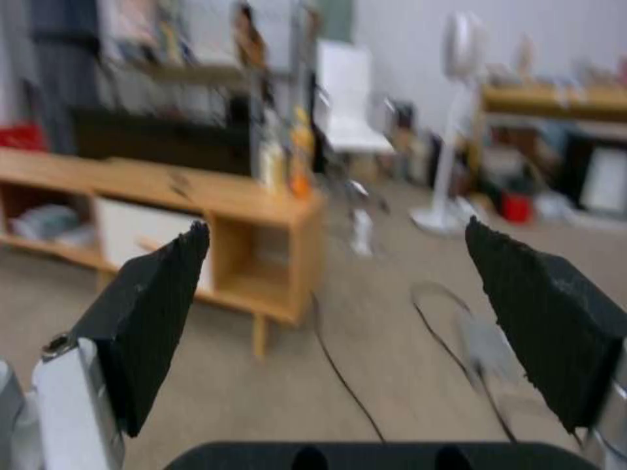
* **the surface at (x=470, y=278) observed depth (m):** 1.54
* **the floor near (x=392, y=365) observed depth (m):** 1.04
* **the surface at (x=121, y=167) observed depth (m):** 1.27
* **the white chair near (x=346, y=110) observed depth (m):** 2.41
